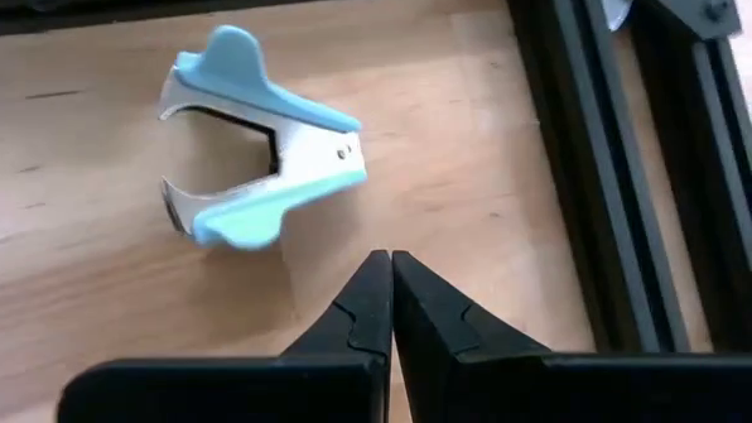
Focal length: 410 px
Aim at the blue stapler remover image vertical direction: up
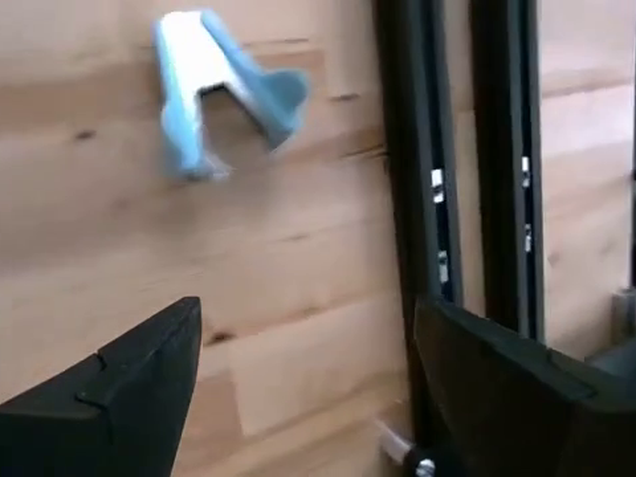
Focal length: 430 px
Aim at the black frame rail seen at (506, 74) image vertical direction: up
